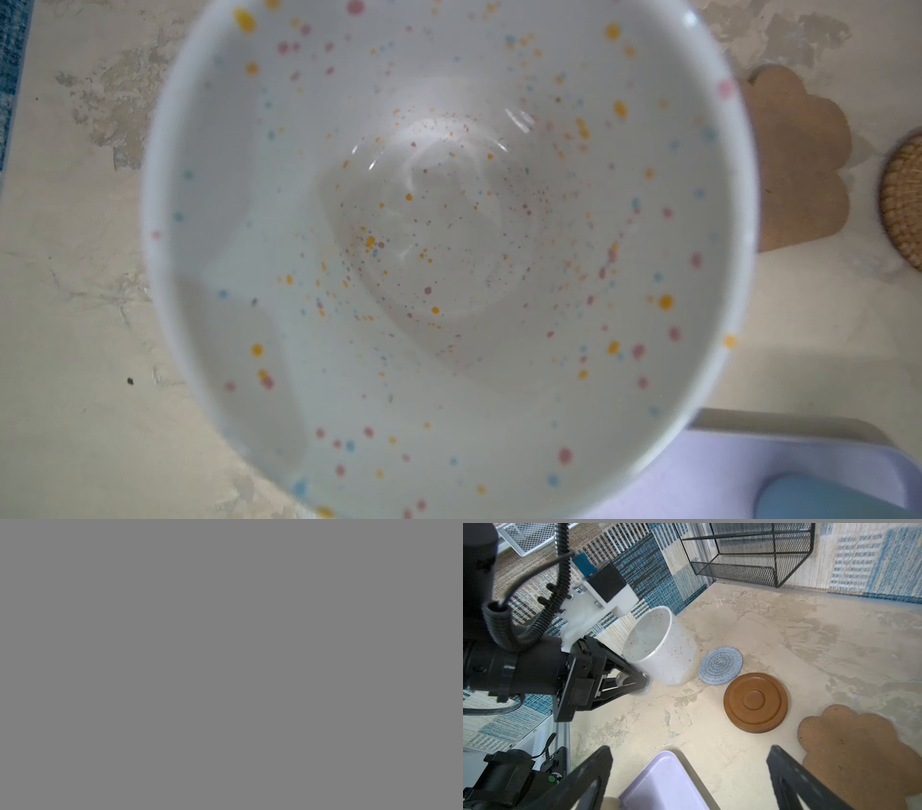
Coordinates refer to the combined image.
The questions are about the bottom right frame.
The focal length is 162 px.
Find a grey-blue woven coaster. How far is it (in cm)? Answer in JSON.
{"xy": [720, 666], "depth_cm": 37.9}
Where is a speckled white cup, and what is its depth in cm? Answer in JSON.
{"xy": [661, 648], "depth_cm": 19.6}
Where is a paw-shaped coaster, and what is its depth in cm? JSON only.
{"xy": [860, 753], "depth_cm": 20.1}
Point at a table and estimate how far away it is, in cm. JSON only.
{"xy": [786, 622], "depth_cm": 38.3}
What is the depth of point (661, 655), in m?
0.201
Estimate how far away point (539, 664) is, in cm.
14.2
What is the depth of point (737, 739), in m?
0.275
